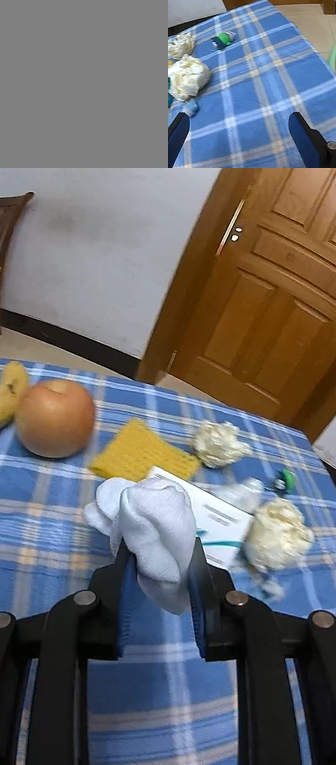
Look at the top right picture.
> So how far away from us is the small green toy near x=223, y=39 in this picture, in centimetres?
29.0 centimetres
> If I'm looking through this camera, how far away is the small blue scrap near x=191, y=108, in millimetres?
209 millimetres
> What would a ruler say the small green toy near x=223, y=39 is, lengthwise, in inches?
1.8 inches
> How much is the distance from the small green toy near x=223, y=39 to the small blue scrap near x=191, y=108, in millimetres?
145 millimetres
